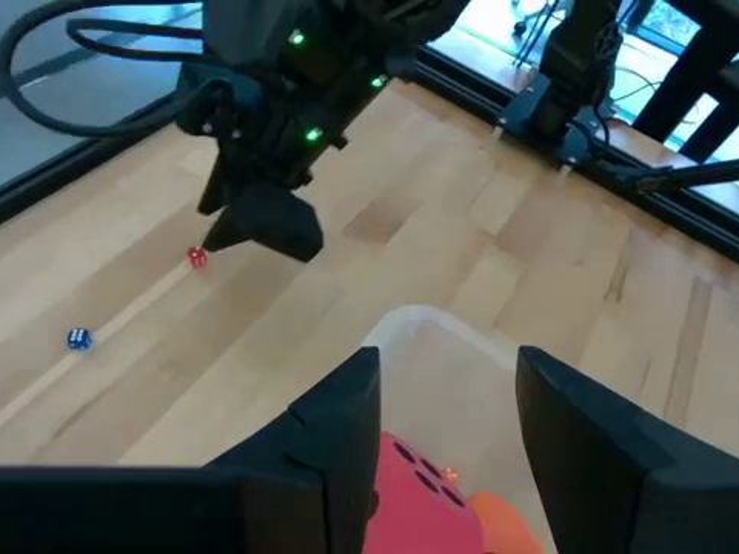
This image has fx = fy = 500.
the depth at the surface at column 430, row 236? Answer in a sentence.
The z-distance from the camera to the surface at column 430, row 236 is 22.3 in.
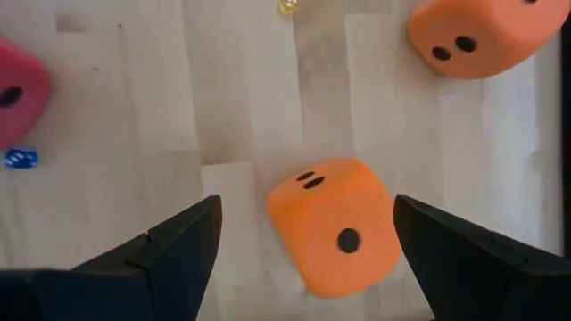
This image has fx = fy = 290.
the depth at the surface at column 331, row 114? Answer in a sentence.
The z-distance from the camera to the surface at column 331, row 114 is 10.5 in.
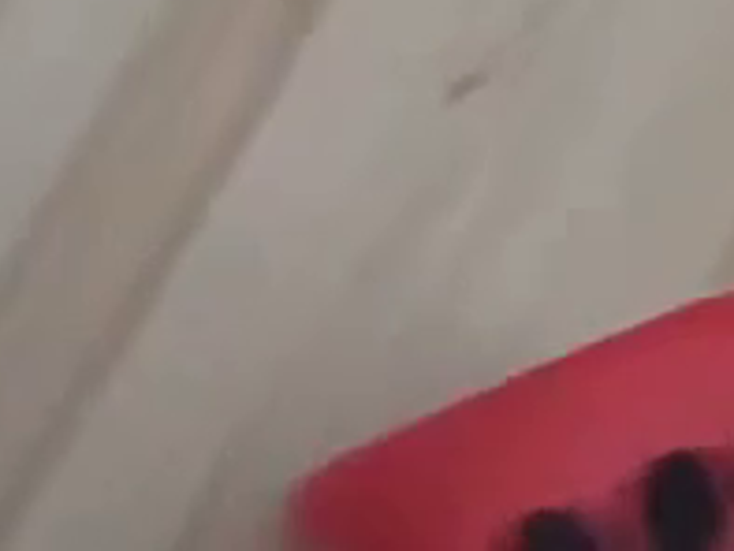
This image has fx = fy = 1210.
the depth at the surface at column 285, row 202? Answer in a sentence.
The z-distance from the camera to the surface at column 285, row 202 is 8.9 in.
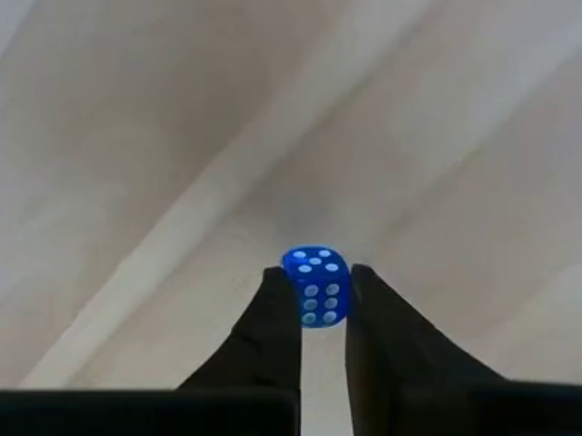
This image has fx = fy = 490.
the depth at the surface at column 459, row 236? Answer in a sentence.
The z-distance from the camera to the surface at column 459, row 236 is 4.9 in.
